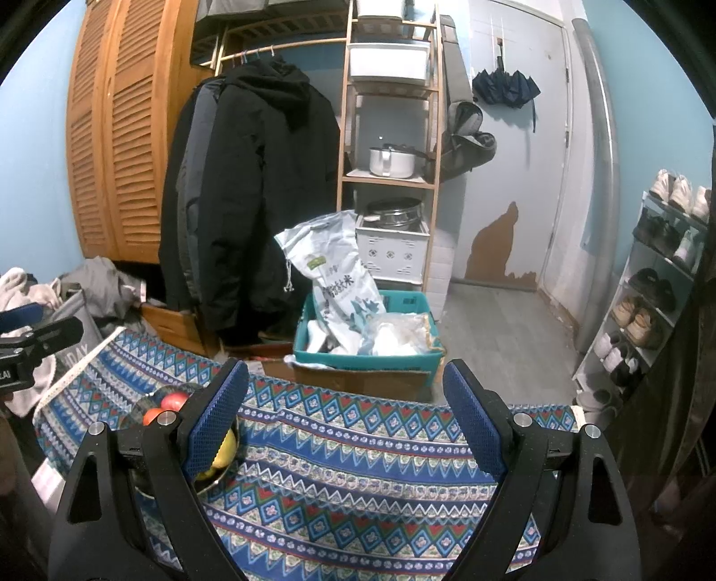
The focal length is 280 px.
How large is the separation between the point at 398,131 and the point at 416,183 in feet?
1.170

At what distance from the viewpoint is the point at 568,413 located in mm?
372

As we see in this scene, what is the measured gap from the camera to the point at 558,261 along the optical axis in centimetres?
141.0

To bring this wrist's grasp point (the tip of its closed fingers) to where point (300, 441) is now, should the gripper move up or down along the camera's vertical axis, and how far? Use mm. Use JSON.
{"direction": "down", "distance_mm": 206}

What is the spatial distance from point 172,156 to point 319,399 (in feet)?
2.475

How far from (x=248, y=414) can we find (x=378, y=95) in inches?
42.55

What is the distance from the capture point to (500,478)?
56mm

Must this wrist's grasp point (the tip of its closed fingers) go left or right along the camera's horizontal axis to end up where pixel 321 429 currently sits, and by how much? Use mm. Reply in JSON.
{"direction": "left", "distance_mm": 43}

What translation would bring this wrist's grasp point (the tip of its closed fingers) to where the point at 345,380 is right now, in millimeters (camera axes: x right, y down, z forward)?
(-4, 185, 514)

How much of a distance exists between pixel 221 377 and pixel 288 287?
0.577 meters

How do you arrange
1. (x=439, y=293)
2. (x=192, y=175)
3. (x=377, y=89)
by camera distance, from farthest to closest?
1. (x=439, y=293)
2. (x=377, y=89)
3. (x=192, y=175)

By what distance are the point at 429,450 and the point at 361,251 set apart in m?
0.593

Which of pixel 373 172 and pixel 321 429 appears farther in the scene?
pixel 373 172

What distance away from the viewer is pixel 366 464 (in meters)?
0.371

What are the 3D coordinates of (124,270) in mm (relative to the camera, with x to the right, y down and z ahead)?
(-1003, -86, 953)

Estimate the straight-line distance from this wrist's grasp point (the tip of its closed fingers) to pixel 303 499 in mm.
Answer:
322

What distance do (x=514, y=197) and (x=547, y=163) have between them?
1.110 ft

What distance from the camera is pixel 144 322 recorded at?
3.132 ft

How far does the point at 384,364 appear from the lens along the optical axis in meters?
0.618

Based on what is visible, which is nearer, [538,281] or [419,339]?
[419,339]

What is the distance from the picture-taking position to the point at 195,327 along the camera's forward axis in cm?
92.5

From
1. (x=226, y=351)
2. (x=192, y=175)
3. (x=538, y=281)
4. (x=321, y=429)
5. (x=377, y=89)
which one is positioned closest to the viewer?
(x=321, y=429)

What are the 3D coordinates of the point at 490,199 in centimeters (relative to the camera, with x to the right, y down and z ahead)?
(85.6, -53.1, 142.3)

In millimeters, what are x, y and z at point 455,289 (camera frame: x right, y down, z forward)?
(680, 1, 1624)

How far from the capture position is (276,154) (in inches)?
25.00

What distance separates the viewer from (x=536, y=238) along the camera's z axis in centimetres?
146.9

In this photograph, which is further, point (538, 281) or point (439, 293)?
point (538, 281)
